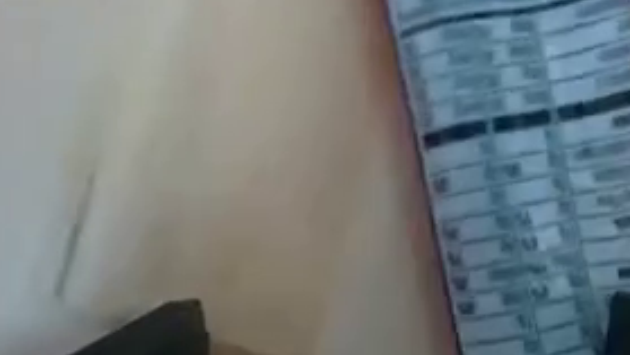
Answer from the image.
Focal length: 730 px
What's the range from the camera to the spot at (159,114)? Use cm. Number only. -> 12.0
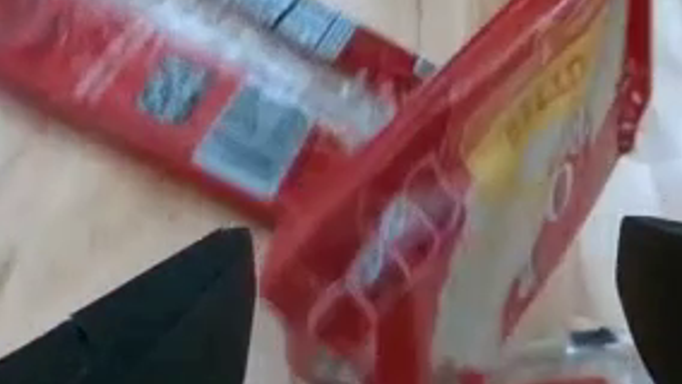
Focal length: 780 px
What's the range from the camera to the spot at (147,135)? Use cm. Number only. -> 24.7
